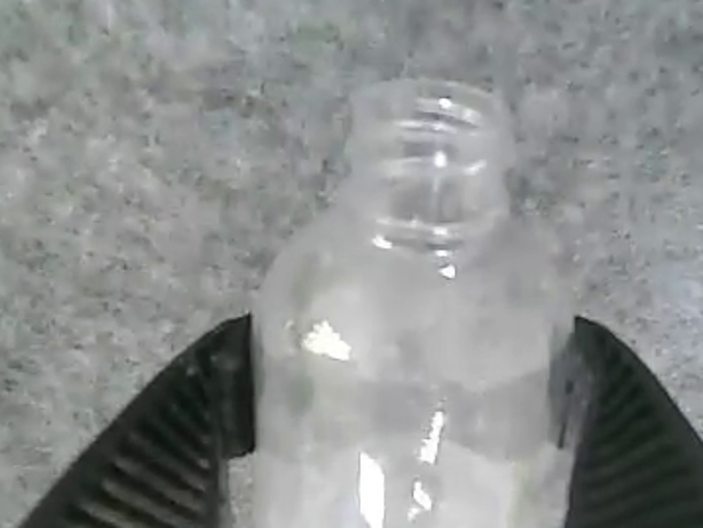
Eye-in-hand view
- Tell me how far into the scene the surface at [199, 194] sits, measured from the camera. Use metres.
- Roughly 0.160 m.
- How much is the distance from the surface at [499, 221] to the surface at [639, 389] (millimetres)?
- Around 42 mm.
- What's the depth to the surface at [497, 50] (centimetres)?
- 14.5 cm.
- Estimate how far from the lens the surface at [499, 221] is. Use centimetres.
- Somewhere near 14.8 cm.
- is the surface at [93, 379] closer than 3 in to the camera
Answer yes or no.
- No.
